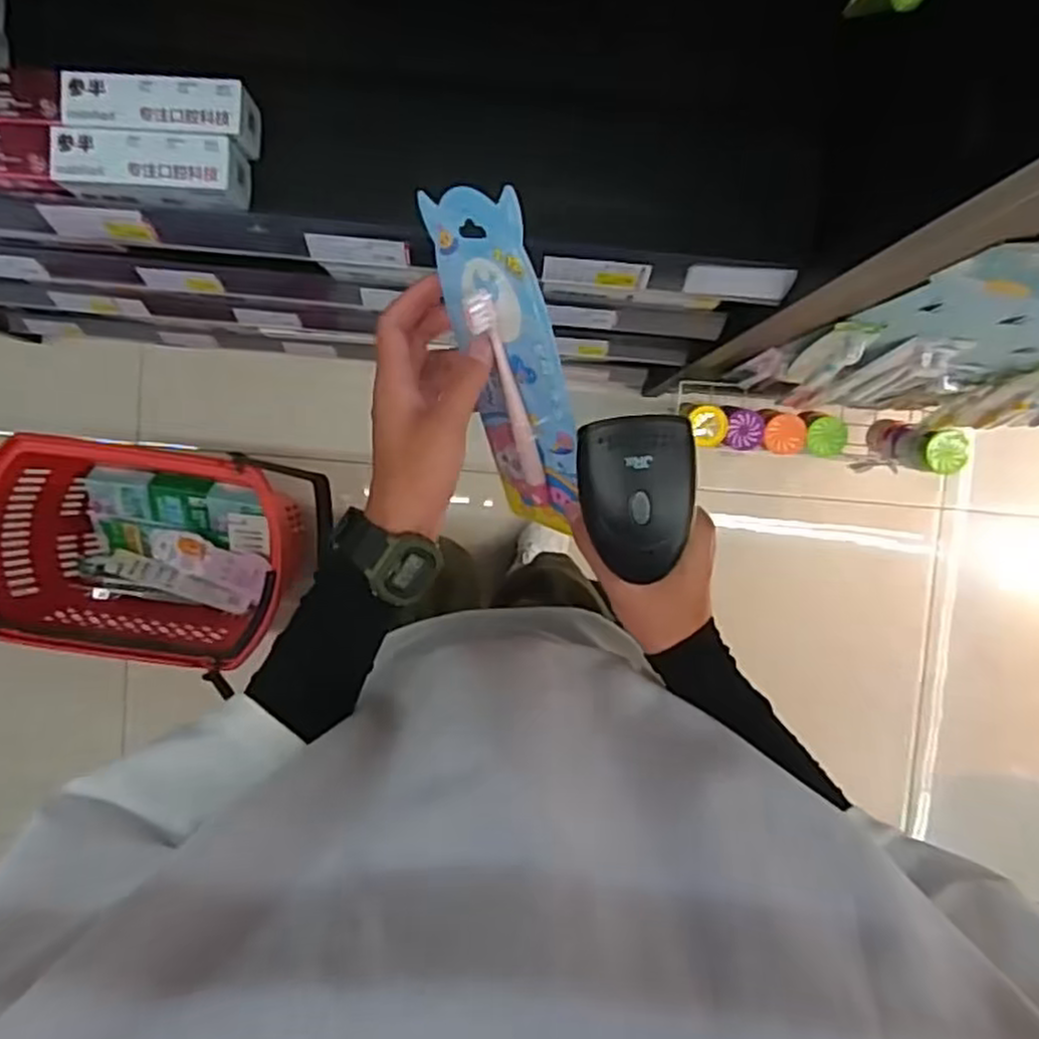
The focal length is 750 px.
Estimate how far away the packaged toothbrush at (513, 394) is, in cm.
44.0
